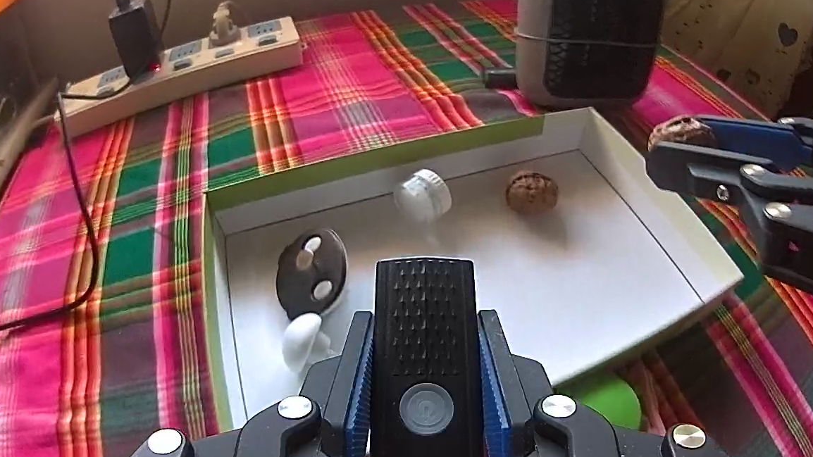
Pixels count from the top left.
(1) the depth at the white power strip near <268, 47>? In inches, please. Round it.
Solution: 14 inches
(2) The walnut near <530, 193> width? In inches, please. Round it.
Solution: 1 inch
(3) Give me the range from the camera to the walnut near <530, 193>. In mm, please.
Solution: 225 millimetres
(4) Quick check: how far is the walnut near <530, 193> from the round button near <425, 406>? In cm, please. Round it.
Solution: 15 centimetres
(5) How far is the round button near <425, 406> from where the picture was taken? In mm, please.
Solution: 94 millimetres
